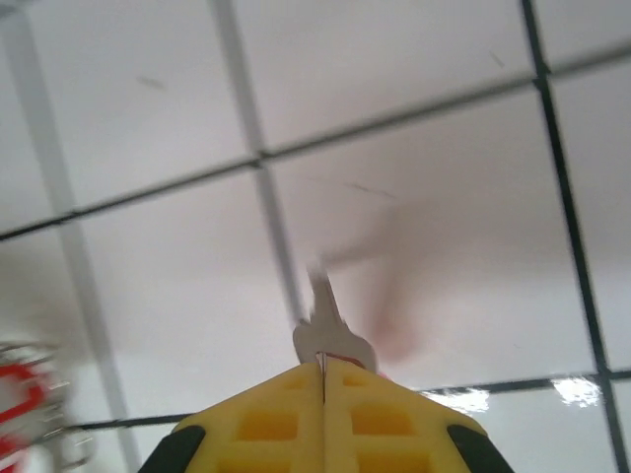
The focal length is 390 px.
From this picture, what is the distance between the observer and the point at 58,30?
0.550ft

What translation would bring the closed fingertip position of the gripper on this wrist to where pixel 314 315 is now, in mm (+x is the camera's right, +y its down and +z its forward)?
(-3, -5, 58)

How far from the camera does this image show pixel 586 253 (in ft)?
0.408

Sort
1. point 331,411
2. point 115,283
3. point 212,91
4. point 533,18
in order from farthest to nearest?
point 115,283 → point 212,91 → point 533,18 → point 331,411

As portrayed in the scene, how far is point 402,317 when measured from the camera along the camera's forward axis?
0.142 metres

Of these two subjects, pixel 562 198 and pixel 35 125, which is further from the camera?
pixel 35 125

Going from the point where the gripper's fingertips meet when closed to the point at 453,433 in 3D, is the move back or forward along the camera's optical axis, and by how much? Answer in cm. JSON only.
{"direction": "back", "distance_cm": 3.3}

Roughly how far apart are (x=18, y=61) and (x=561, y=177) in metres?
0.228

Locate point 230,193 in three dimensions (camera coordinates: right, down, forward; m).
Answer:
(-0.034, -0.019, 0.155)

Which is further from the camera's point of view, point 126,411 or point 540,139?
point 126,411

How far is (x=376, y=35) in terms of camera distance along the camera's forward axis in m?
0.134

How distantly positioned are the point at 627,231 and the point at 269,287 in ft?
0.402

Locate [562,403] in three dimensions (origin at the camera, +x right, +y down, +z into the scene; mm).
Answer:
(84, 55, 131)

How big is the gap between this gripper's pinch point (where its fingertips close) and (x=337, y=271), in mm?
59

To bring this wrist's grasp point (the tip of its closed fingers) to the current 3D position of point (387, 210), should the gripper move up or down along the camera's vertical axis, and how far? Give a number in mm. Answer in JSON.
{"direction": "up", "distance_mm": 45}

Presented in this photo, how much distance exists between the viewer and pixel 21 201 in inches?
7.25

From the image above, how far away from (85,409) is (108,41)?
0.557ft

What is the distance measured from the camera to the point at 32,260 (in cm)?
18.6

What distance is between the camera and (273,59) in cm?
14.4

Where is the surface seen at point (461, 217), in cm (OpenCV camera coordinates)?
(5.0, -0.8, 13.3)

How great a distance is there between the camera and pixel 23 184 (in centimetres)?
18.3

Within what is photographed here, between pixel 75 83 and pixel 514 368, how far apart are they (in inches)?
8.27

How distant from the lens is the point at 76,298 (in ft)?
0.596

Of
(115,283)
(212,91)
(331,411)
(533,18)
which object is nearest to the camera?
(331,411)

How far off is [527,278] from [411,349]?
0.047 metres

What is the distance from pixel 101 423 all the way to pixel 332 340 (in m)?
0.126
